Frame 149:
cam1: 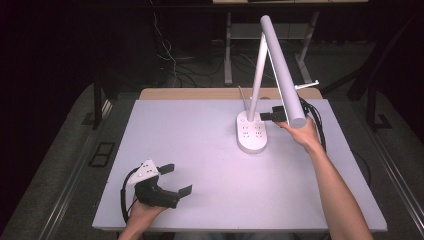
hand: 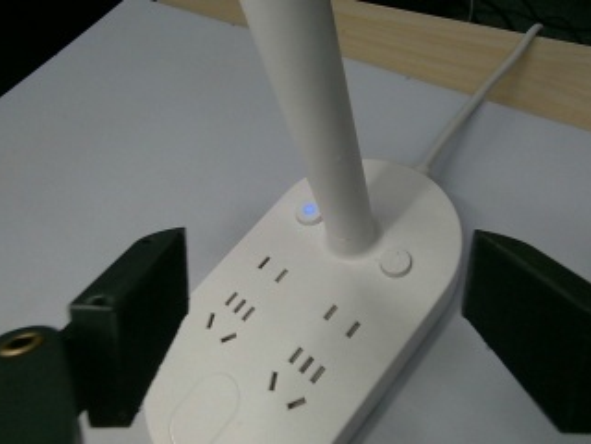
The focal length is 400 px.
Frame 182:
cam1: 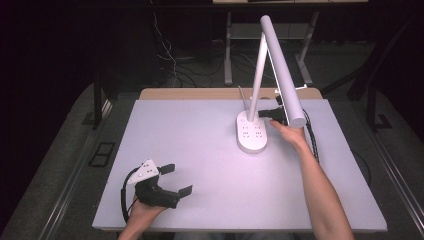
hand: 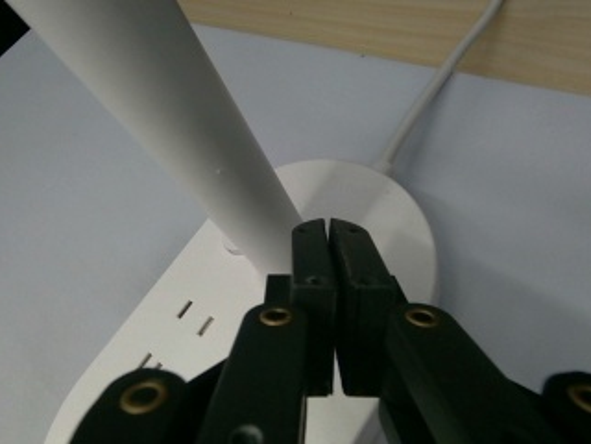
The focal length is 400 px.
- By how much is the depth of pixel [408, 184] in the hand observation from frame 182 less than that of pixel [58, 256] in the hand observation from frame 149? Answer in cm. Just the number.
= 10.2
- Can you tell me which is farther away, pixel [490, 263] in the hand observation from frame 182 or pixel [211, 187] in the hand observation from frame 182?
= pixel [490, 263] in the hand observation from frame 182
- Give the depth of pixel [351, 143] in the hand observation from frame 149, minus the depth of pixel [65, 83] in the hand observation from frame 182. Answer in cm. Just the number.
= -20.8
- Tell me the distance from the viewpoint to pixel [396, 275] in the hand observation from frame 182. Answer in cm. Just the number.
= 13.7
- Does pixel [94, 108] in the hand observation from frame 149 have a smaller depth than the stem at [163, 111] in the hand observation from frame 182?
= no
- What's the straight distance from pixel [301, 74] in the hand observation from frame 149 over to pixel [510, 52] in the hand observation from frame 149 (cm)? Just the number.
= 26.4
